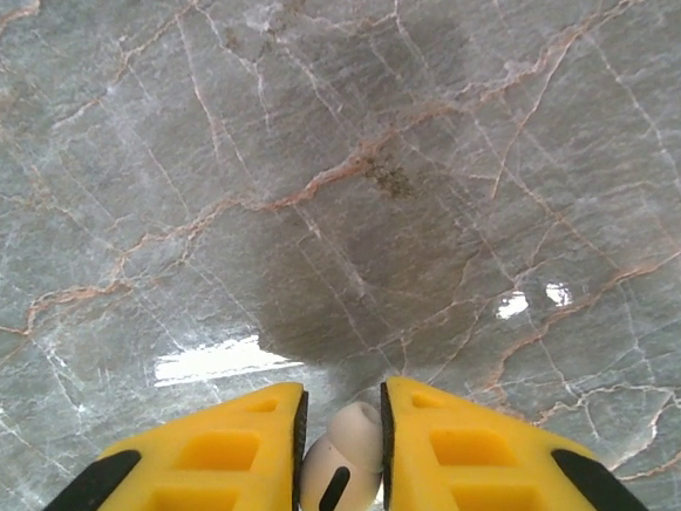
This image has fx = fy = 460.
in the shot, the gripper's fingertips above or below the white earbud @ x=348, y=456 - Above.
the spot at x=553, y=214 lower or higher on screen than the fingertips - Higher.
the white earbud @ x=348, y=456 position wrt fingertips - 0.001 m right, 0.009 m down and 0.006 m back.
